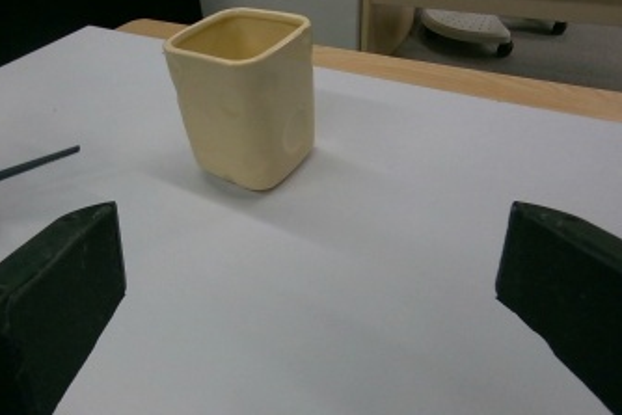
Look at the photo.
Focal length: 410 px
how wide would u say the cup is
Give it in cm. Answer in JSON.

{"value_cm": 9.8}

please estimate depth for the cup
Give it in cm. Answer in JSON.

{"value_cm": 24.7}

